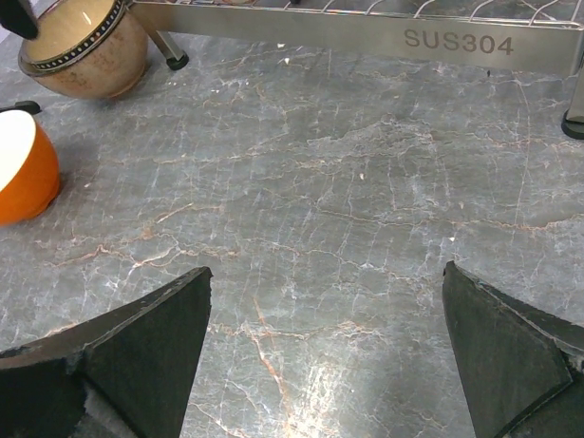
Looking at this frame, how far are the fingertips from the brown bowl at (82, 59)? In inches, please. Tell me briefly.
Measured at the fingertips, my distance to the brown bowl at (82, 59) is 13.9 in.
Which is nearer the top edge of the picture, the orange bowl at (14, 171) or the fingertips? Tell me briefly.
The orange bowl at (14, 171) is closer to the top edge than the fingertips.
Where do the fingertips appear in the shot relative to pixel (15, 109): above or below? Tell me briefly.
The fingertips appear below pixel (15, 109) in the shot.
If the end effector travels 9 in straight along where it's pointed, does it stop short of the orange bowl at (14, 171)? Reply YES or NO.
NO
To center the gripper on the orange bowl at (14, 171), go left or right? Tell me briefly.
The lateral correction needed for the orange bowl at (14, 171) is to the left.
